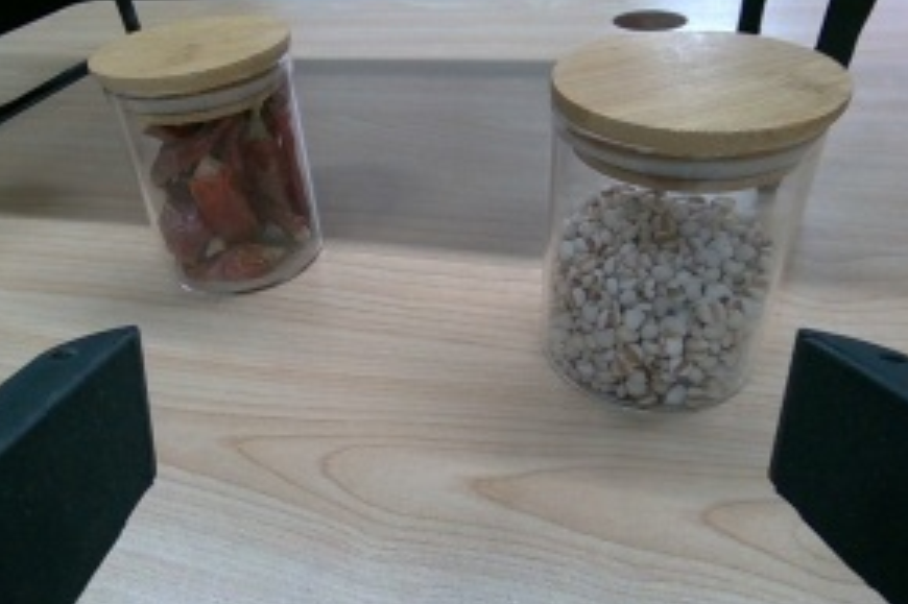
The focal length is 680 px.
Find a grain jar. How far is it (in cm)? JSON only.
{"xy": [674, 236], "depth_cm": 16.8}
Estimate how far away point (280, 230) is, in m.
0.256
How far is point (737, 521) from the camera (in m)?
0.166
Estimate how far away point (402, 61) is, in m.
0.481
